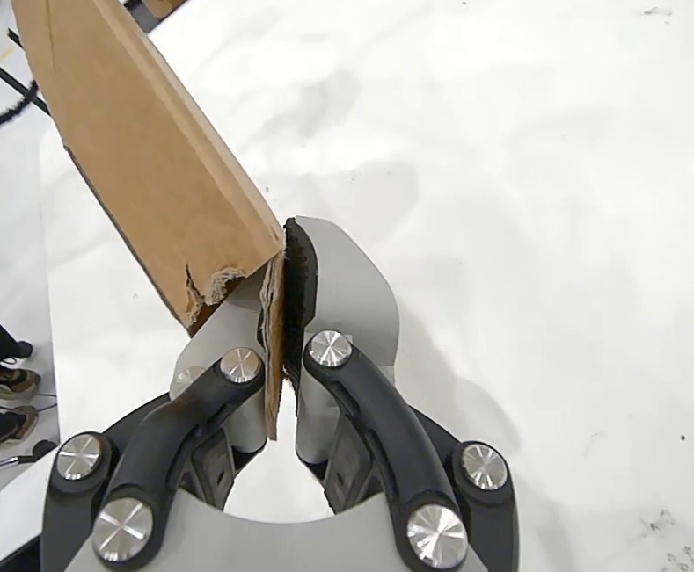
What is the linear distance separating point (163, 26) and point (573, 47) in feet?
1.377

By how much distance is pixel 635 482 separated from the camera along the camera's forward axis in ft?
0.572

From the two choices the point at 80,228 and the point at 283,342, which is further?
the point at 80,228

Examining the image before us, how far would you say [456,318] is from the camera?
218 millimetres

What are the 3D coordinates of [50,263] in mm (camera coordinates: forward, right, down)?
(355, -270, -19)

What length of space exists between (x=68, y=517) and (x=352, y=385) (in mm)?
50

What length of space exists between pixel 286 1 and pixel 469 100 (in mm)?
224

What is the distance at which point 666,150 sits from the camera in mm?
208

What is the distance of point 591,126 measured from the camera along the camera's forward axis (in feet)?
0.737

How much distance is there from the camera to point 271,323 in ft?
0.340

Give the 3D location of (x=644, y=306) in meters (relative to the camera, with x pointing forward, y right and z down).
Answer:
(0.192, 0.128, 0.009)

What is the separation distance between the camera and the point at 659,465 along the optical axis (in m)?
0.173

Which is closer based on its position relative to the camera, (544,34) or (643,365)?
(643,365)

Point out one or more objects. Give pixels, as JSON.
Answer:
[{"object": "carton", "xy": [137, 141]}]

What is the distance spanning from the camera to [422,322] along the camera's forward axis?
22.3cm

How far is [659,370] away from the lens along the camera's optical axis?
0.183 meters

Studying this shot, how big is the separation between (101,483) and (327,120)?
10.64 inches

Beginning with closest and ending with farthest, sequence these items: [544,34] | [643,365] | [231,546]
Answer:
1. [231,546]
2. [643,365]
3. [544,34]
